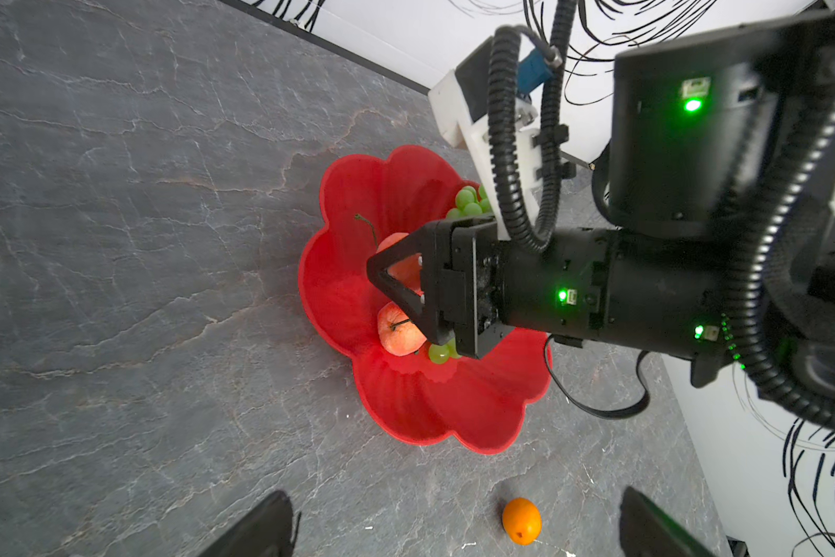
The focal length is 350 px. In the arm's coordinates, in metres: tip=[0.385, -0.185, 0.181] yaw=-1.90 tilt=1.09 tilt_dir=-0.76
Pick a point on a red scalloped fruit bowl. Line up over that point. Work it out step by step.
Red scalloped fruit bowl: at (448, 410)
Where the gripper would land: (279, 498)
Offset right in the image: about 0.110 m
Offset up in the image: about 0.060 m
Image right, in the arm's axes = (cos(yaw), sin(yaw)) = (cos(-1.90), sin(-1.90)) = (-0.323, -0.946)
Image up, in the arm's axes = (-sin(yaw), cos(yaw)) = (0.946, -0.323)
Move = offset right * image right + offset up * image up = 0.110 * (-0.323, -0.946) + 0.060 * (0.946, -0.323) = (0.021, -0.123) m
Goal = tip + move = (0.385, -0.185) + (0.021, -0.123) = (0.406, -0.308) m
Length of the move = sqrt(0.021^2 + (-0.123)^2) = 0.125 m
Lined up before the move (within 0.02 m)? 0.125 >= 0.02, so no
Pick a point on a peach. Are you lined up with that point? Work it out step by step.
Peach: at (396, 332)
Where the gripper would land: (279, 498)
Offset right in the image: about 0.050 m
Offset up in the image: about 0.105 m
Image right, in the arm's axes = (cos(yaw), sin(yaw)) = (cos(-1.90), sin(-1.90)) = (-0.323, -0.946)
Image up, in the arm's axes = (-sin(yaw), cos(yaw)) = (0.946, -0.323)
Move = offset right * image right + offset up * image up = 0.050 * (-0.323, -0.946) + 0.105 * (0.946, -0.323) = (0.083, -0.081) m
Goal = tip + move = (0.385, -0.185) + (0.083, -0.081) = (0.468, -0.266) m
Length of the move = sqrt(0.083^2 + (-0.081)^2) = 0.116 m
Lined up (within 0.02 m)? 0.116 >= 0.02, so no
